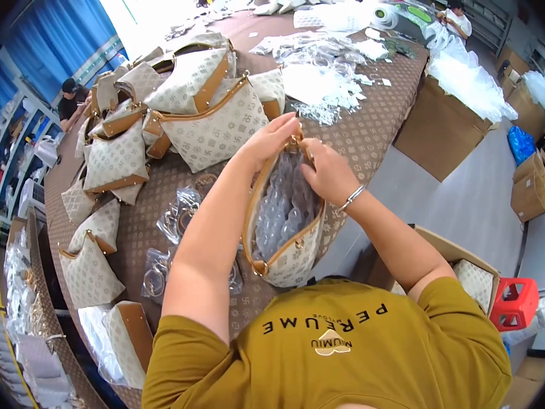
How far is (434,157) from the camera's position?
1.107m

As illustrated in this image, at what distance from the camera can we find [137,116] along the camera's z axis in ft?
2.026

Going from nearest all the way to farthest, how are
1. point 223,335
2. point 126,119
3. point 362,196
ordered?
point 223,335
point 362,196
point 126,119

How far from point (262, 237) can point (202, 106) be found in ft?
1.566

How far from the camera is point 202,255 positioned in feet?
0.830

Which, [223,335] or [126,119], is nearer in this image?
[223,335]

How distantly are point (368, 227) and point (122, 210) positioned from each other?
2.771 ft

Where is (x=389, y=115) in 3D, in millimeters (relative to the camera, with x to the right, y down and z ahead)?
(429, -329, 635)

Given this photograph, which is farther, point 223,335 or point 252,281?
point 252,281

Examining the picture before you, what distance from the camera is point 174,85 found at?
53.8 centimetres

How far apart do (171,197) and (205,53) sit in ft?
1.779

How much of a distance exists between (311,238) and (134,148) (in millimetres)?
628

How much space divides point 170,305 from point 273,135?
0.298 metres

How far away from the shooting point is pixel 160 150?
0.665 meters

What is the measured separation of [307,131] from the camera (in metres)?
0.665

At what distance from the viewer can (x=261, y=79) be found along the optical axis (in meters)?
0.634

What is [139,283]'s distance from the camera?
1.857 ft

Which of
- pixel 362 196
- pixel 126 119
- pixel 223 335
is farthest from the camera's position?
pixel 126 119

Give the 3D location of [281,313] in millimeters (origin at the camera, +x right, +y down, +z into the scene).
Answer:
(11, 138, 242)

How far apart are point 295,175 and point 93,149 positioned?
2.570 feet

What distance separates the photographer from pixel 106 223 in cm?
58.1

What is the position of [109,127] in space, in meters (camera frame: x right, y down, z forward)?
(-0.602, -0.289, 0.565)
